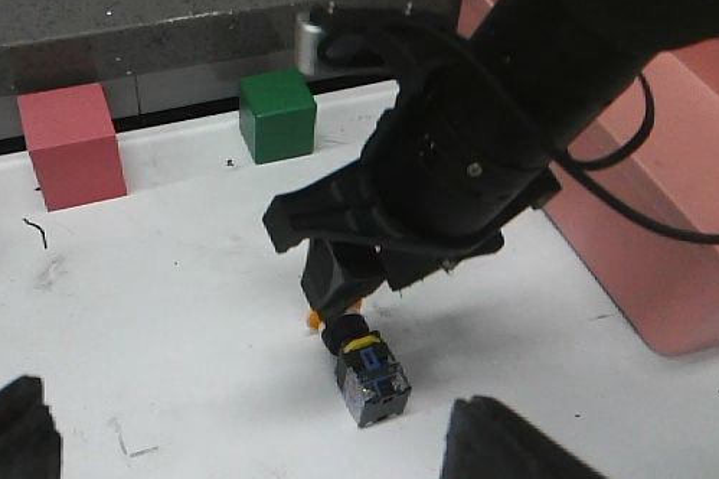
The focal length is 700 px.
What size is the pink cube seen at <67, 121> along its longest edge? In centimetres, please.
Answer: 8.2 centimetres.
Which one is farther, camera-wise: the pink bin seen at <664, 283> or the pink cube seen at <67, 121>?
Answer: The pink cube.
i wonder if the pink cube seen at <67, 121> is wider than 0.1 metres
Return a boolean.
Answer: False
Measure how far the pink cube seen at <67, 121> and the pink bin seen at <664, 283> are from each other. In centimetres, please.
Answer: 39.2 centimetres.
